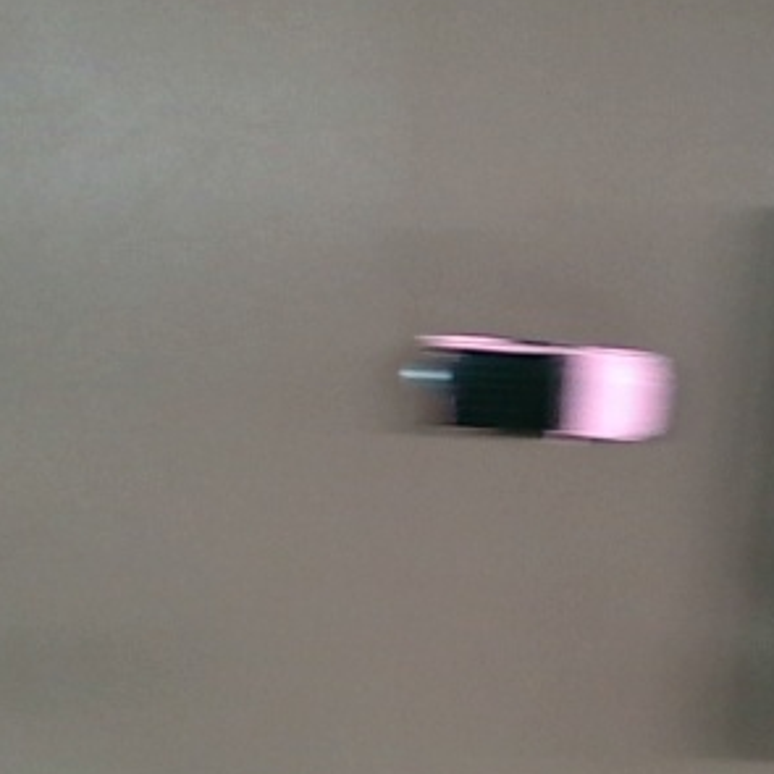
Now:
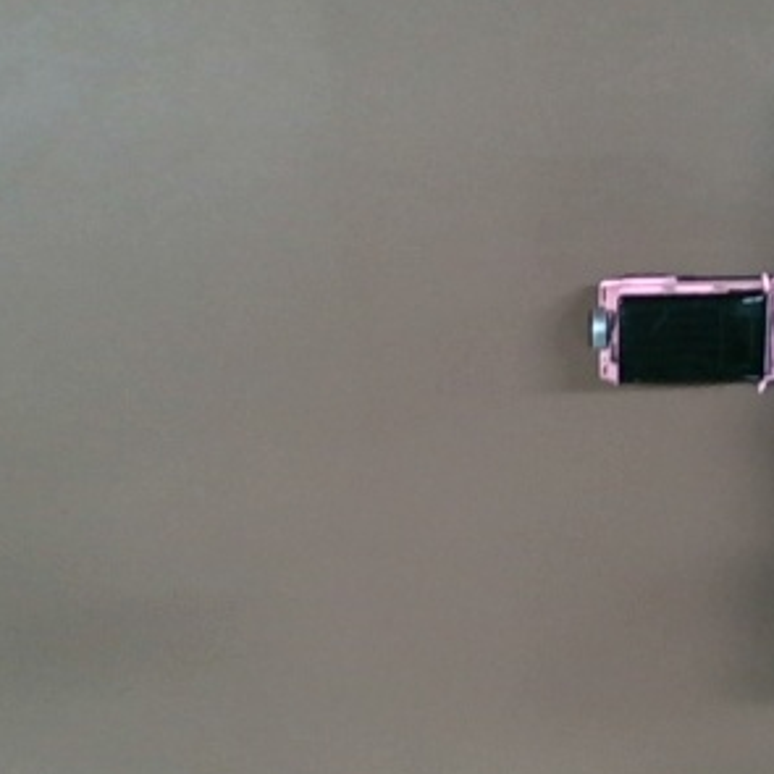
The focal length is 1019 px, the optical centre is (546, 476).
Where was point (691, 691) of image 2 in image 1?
[648, 746]
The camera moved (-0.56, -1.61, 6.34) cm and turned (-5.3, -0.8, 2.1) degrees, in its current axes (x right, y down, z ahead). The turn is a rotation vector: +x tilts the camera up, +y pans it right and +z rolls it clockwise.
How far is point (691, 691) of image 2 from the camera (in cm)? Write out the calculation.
Match in image 1: (648, 746)
Lens distortion: small
With the camera's turn undone = (648, 746) rotated by (5.3, 0.8, -2.1) degrees = (668, 644)
Shift in y = 644 - 691 = -47 px
Pixels from centre = 644 - 476 = 168 px
Depth = (focal length * move down - pixels from centre * move ahead) / shift = (1019 * (-1.61) - 168 * 6.34) / (-47) = (-1640.59 - 1065.12) / (-47) = -2705.71 / (-47) = 57.6 cm
